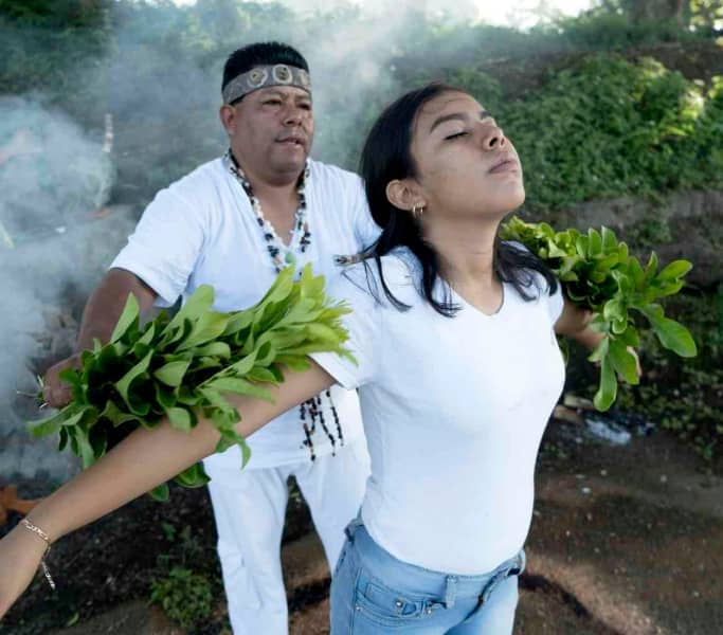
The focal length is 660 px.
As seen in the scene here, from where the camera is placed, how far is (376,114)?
699 cm

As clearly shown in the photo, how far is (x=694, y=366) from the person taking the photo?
17.9 ft

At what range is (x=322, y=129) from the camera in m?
6.80

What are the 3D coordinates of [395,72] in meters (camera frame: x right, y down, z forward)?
(0.41, -2.99, 8.02)

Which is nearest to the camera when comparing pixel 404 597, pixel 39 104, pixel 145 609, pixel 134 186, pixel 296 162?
pixel 404 597

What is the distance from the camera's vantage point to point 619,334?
208 cm

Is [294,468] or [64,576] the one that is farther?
[64,576]

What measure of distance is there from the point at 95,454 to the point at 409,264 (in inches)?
33.6

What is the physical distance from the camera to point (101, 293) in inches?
78.5

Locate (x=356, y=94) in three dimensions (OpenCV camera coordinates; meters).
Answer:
(-0.06, -2.53, 7.46)

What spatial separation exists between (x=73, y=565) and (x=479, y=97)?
6042 mm

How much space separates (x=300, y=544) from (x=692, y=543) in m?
2.21

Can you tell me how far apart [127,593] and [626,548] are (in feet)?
8.82

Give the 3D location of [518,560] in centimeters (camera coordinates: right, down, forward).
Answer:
(44, 68, 184)

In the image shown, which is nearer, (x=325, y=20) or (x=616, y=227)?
(x=616, y=227)

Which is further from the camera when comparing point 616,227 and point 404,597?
point 616,227

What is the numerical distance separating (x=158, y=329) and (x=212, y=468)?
1030 mm

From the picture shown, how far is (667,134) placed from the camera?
22.7ft

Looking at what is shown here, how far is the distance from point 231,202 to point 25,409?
2760 mm

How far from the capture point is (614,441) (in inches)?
186

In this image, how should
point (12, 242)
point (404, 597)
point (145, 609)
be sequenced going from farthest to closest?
point (12, 242) → point (145, 609) → point (404, 597)

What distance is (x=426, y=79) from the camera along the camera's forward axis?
766 centimetres

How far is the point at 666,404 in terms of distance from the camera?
16.7 feet
